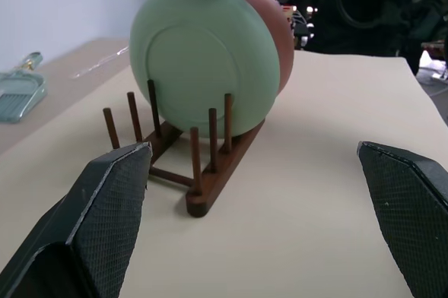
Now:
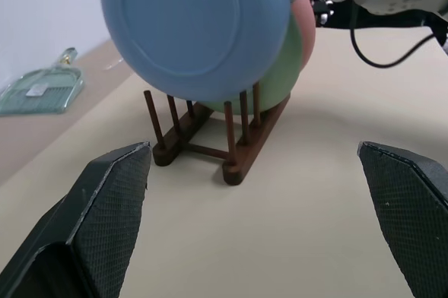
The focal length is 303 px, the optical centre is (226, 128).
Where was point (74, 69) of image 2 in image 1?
[37, 76]
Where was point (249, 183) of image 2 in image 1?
[215, 214]
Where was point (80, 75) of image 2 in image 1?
[42, 83]
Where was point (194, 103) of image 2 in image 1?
[162, 123]
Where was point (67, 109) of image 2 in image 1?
[22, 118]
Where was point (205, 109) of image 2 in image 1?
[174, 130]
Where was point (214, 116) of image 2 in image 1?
[185, 136]
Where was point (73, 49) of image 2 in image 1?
[38, 53]
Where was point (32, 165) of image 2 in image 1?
out of view
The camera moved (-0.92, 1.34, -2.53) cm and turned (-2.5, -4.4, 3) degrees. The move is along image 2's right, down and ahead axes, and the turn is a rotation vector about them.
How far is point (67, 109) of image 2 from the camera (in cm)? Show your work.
Match in image 1: (22, 118)
Lens distortion: small
Corrected for the turn = (22, 118) rotated by (2.5, 4.4, -3) degrees = (53, 115)
Disparity in x = 53 - 67 = -14 px
Pixels from centre = 53 - 226 = -173 px
Depth = (focal length · move right - pixels from centre · move ahead) / disparity = (303 · (-0.92) - (-173) · (-2.53)) / (-14) = (-278.76 - 437.69) / (-14) = -716.45 / (-14) = 51.2 cm
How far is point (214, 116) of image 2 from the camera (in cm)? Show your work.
Match in image 1: (185, 136)
Lens distortion: small
Corrected for the turn = (185, 136) rotated by (2.5, 4.4, -3) degrees = (209, 124)
Disparity in y = 124 - 116 = 8 px, too small to triangulate
Estimated depth ≈ 43.1 cm
